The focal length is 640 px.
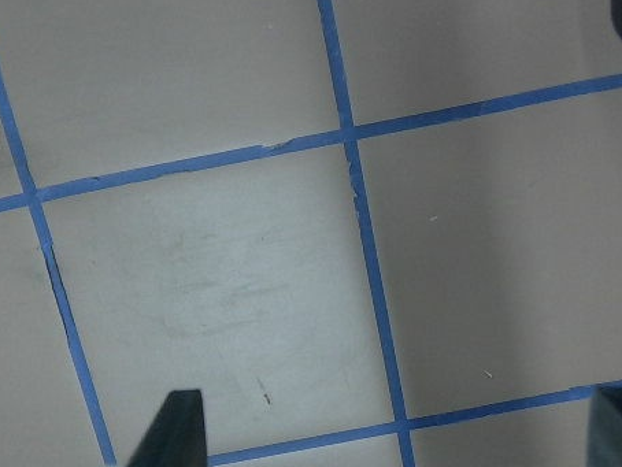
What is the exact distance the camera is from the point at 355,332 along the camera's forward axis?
501 millimetres

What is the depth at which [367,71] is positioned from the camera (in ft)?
1.505

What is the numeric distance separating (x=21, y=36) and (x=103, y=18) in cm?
6.0

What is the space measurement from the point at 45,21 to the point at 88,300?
0.673 ft

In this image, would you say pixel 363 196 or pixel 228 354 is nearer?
pixel 363 196

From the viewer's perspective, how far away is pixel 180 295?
19.70 inches

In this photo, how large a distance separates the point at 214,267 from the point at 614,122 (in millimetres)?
317

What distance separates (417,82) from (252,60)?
0.388 feet

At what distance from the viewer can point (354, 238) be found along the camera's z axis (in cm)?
48.5

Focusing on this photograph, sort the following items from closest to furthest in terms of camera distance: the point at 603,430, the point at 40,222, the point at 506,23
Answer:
the point at 603,430 → the point at 506,23 → the point at 40,222

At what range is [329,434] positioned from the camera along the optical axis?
0.521m

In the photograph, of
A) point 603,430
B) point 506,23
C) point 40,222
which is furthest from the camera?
point 40,222

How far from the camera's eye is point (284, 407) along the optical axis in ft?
1.697

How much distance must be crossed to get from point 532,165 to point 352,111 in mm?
139

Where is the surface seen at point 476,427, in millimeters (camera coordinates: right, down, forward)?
(135, 159, 514)

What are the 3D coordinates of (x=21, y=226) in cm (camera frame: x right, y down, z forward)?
(-21.7, -0.5, 49.4)

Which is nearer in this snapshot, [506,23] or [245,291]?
[506,23]

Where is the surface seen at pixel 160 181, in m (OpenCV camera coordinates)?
(-0.110, -0.038, 0.482)

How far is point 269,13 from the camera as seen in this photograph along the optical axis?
0.454 m

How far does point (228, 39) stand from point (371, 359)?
0.264 metres

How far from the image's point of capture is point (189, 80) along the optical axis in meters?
0.466

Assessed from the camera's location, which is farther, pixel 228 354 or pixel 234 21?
pixel 228 354

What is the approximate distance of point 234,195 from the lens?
1.581 ft
